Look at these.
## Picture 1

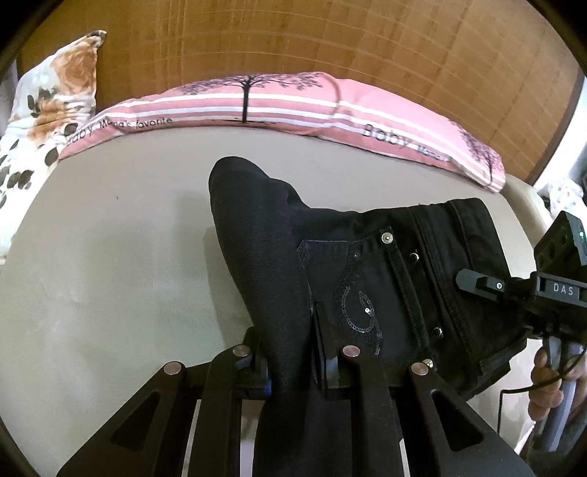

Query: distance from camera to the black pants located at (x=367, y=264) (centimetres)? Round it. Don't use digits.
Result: Sixteen centimetres
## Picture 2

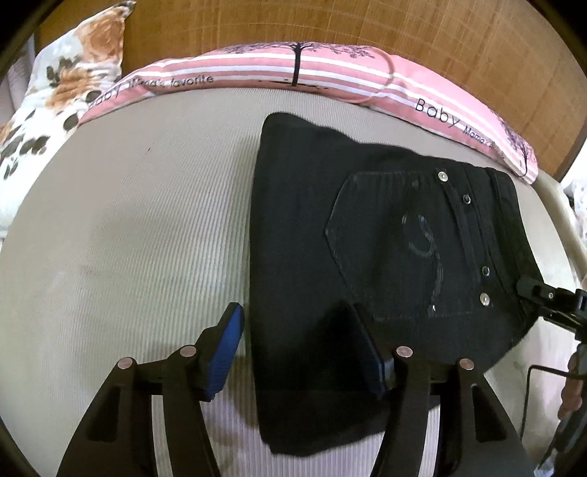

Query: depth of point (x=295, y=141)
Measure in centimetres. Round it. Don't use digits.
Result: Fifteen centimetres
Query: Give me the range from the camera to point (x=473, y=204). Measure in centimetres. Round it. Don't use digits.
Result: Fifteen centimetres
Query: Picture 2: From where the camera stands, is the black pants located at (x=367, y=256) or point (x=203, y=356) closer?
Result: Point (x=203, y=356)
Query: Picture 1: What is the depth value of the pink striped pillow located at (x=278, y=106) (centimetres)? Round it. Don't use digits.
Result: Twenty-nine centimetres
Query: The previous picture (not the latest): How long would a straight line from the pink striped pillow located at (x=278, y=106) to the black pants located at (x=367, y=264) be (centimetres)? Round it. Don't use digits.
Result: Twenty-seven centimetres
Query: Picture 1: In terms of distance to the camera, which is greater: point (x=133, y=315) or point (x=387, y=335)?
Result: Point (x=133, y=315)
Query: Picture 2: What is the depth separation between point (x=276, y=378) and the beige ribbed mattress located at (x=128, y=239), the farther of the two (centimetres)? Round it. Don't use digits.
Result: Five centimetres
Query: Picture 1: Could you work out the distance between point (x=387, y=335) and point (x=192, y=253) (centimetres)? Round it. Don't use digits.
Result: Eighteen centimetres
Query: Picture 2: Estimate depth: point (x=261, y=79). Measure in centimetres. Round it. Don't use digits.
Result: Twenty-six centimetres
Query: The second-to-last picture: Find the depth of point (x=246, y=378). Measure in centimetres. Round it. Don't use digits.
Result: Seven centimetres
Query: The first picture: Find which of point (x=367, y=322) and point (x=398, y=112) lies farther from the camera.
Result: Point (x=398, y=112)
